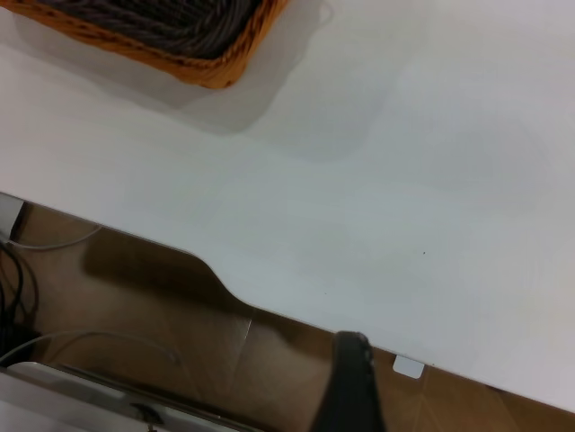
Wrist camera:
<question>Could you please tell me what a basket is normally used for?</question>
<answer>Holding or carrying items.</answer>
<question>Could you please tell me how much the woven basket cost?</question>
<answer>Sorry, the photo can't show that.</answer>
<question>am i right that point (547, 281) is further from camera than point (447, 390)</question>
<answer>no</answer>
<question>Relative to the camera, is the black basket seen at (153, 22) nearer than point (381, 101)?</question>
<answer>yes</answer>
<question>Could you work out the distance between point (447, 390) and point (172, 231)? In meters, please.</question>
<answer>1.02 metres</answer>
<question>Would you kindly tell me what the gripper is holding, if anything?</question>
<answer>The gripper doesn't appear to be holding anything in view.</answer>
